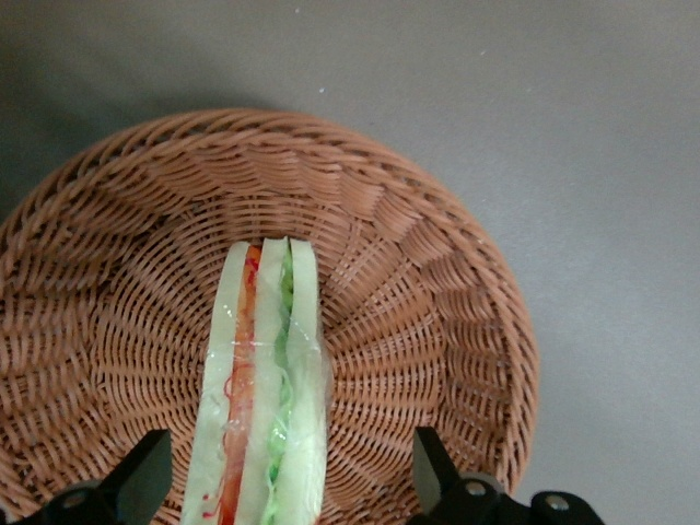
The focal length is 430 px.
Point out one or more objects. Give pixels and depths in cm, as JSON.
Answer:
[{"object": "sandwich", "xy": [264, 406], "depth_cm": 17.9}]

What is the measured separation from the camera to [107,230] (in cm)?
22.4

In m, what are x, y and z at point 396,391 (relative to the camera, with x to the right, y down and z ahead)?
(0.027, 0.075, 0.258)

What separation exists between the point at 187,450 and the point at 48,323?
11.0cm

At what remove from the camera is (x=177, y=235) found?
0.239 metres

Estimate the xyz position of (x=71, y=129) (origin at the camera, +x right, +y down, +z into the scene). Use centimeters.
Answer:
(-16.2, -8.0, 24.3)

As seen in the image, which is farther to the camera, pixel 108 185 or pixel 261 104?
pixel 261 104

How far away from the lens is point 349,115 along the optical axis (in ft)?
0.800

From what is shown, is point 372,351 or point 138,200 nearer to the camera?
point 138,200

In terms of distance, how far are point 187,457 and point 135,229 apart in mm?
145

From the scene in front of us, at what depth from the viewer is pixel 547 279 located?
10.40 inches

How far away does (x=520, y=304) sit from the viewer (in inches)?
8.39

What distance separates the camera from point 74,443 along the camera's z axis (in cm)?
24.2

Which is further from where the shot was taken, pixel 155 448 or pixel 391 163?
pixel 391 163

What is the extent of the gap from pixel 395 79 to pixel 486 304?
0.135m

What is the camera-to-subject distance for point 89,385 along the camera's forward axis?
250 millimetres

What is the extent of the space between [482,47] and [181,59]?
0.170m

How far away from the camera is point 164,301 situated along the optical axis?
24.6cm
